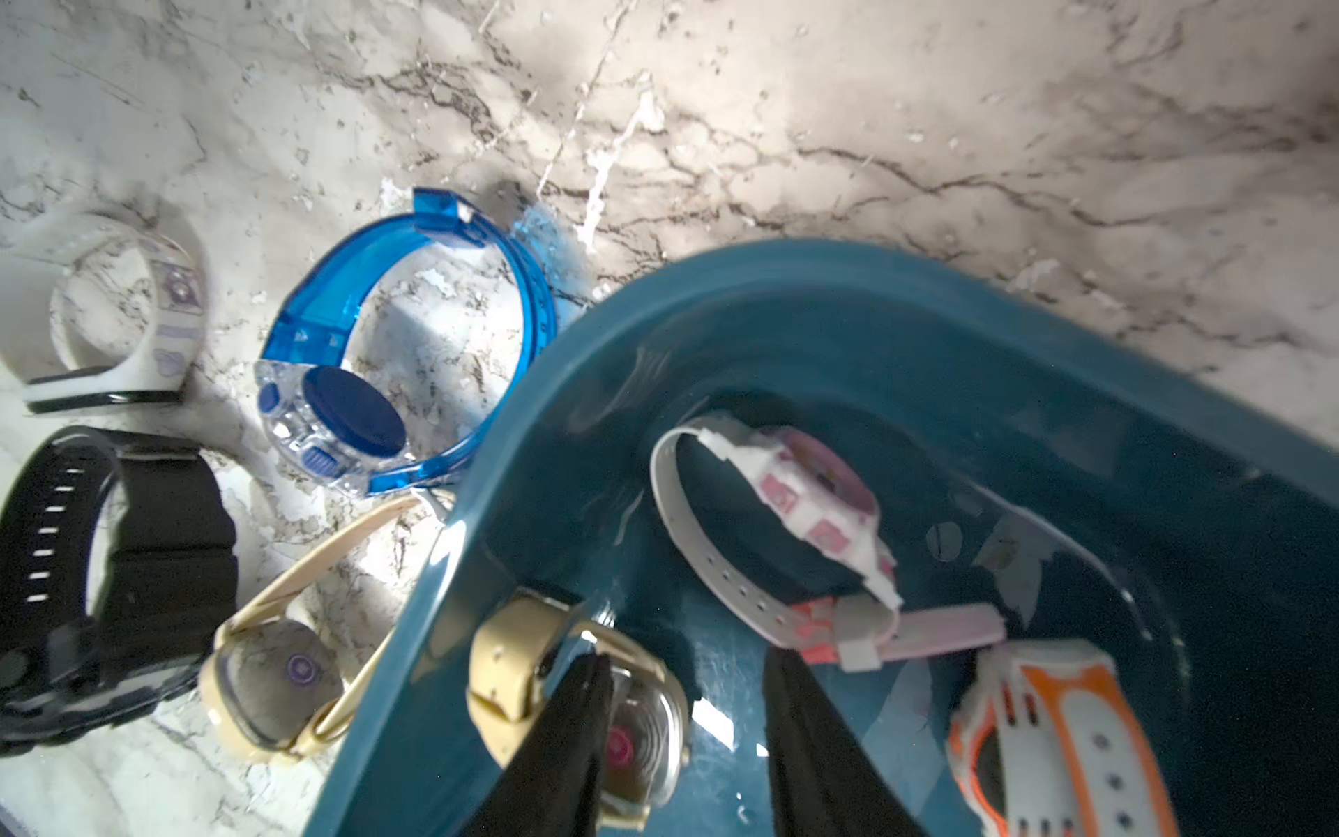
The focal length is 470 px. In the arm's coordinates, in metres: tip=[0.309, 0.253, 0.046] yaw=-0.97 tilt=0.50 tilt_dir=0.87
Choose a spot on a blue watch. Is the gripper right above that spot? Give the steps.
Blue watch: at (348, 406)
Spot straight below the gripper: (692, 612)
Offset right in the image ≈ -0.093 m
Offset up in the image ≈ 0.052 m
Image right, in the arm's axes = (cos(yaw), sin(yaw)) = (cos(-0.97), sin(-0.97)) = (0.565, -0.825)
Image up, in the arm's axes = (-sin(yaw), cos(yaw)) = (0.825, 0.565)
Move = offset right * image right + offset up * image up = -0.093 * (0.565, -0.825) + 0.052 * (0.825, 0.565) = (-0.010, 0.106) m
Target = tip + move = (0.309, 0.253) + (-0.010, 0.106) = (0.299, 0.359) m
Distance to move = sqrt((-0.010)^2 + 0.106^2) = 0.106 m
Lined up (within 0.02 m)? 0.106 >= 0.02, so no
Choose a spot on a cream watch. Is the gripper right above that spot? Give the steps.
Cream watch: at (513, 674)
Spot straight below the gripper: (692, 612)
Offset right in the image ≈ -0.026 m
Offset up in the image ≈ 0.008 m (as if seen from straight overhead; perspective puts the point's pixel below the landing spot)
Image right, in the arm's axes = (cos(yaw), sin(yaw)) = (cos(-0.97), sin(-0.97)) = (0.565, -0.825)
Image up, in the arm's axes = (-sin(yaw), cos(yaw)) = (0.825, 0.565)
Move = offset right * image right + offset up * image up = -0.026 * (0.565, -0.825) + 0.008 * (0.825, 0.565) = (-0.008, 0.026) m
Target = tip + move = (0.309, 0.253) + (-0.008, 0.026) = (0.301, 0.279) m
Distance to move = sqrt((-0.008)^2 + 0.026^2) = 0.027 m
Lined up (within 0.02 m)? 0.027 >= 0.02, so no
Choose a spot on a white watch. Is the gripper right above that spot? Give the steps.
White watch: at (166, 312)
Spot straight below the gripper: (692, 612)
Offset right in the image ≈ -0.167 m
Offset up in the image ≈ 0.080 m
Image right, in the arm's axes = (cos(yaw), sin(yaw)) = (cos(-0.97), sin(-0.97)) = (0.565, -0.825)
Image up, in the arm's axes = (-sin(yaw), cos(yaw)) = (0.825, 0.565)
Move = offset right * image right + offset up * image up = -0.167 * (0.565, -0.825) + 0.080 * (0.825, 0.565) = (-0.028, 0.183) m
Target = tip + move = (0.309, 0.253) + (-0.028, 0.183) = (0.281, 0.436) m
Distance to move = sqrt((-0.028)^2 + 0.183^2) = 0.185 m
Lined up (within 0.02 m)? 0.185 >= 0.02, so no
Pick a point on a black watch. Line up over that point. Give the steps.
Black watch: at (166, 537)
Spot straight below the gripper: (692, 612)
Offset right in the image ≈ -0.149 m
Offset up in the image ≈ 0.017 m
Image right, in the arm's axes = (cos(yaw), sin(yaw)) = (cos(-0.97), sin(-0.97)) = (0.565, -0.825)
Image up, in the arm's axes = (-sin(yaw), cos(yaw)) = (0.825, 0.565)
Move = offset right * image right + offset up * image up = -0.149 * (0.565, -0.825) + 0.017 * (0.825, 0.565) = (-0.070, 0.133) m
Target = tip + move = (0.309, 0.253) + (-0.070, 0.133) = (0.239, 0.386) m
Distance to move = sqrt((-0.070)^2 + 0.133^2) = 0.150 m
Already lined up (within 0.02 m)? 0.150 >= 0.02, so no
